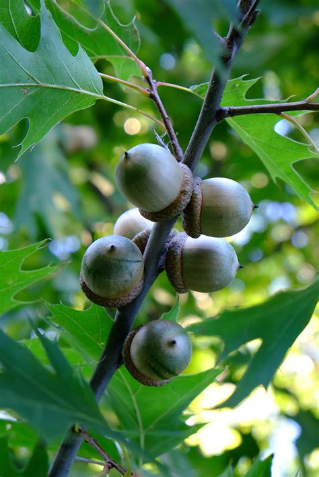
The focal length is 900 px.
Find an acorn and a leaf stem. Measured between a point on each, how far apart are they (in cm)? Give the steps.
Acorn: at (154, 181), depth ≈ 26.3 cm
Leaf stem: at (125, 83), depth ≈ 29.5 cm
Gap across the image ≈ 3.6 cm
Depth gap = 29.5 − 26.3 = 3.2 cm
Straight-line distance = √(gap across the image² + depth gap²) = √(3.6² + 3.2²) = 4.8 cm
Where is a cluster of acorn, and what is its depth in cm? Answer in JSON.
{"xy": [183, 250], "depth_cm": 27.9}
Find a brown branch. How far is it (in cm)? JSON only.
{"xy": [163, 115], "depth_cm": 27.9}
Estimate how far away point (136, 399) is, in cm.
30.2
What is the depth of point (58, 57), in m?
0.283
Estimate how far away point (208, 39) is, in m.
0.189
